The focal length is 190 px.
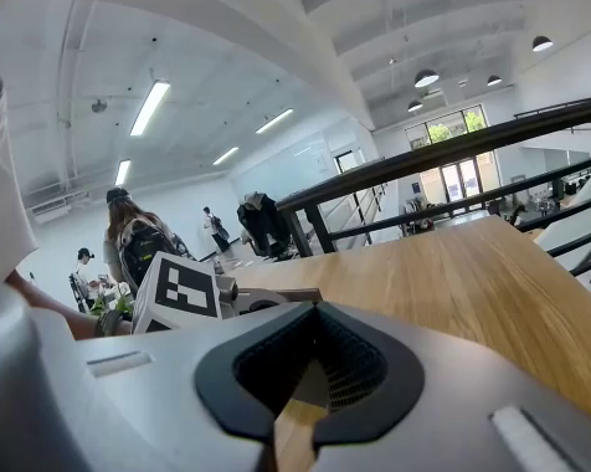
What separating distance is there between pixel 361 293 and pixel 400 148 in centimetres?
728.8

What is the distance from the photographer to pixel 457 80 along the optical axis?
324.1 centimetres

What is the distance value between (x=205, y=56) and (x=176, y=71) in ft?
1.775

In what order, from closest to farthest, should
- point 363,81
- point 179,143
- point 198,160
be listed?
point 363,81 < point 179,143 < point 198,160

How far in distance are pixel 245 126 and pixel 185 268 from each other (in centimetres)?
639.4

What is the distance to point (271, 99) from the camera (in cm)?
444.9

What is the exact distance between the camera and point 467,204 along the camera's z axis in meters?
0.553

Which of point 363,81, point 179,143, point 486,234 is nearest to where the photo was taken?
point 486,234

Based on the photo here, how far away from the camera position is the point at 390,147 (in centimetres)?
588.0

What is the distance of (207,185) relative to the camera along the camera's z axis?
620.0 centimetres

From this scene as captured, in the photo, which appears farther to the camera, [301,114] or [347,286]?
[301,114]

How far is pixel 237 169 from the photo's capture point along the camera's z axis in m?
6.210

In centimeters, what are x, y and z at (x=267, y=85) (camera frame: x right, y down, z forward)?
(-77.1, -355.1, 368.6)

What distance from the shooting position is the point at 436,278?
13.21 inches

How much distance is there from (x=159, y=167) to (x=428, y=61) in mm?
8559

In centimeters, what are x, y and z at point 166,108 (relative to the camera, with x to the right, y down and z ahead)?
(-277.7, -254.2, 307.7)

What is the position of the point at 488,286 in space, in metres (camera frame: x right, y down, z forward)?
(0.348, 0.104, 0.238)

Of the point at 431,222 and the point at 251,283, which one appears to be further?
the point at 431,222

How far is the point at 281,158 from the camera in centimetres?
551.7

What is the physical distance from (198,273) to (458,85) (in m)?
7.440

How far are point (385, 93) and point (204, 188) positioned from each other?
23.360 feet

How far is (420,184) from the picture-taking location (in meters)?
6.215
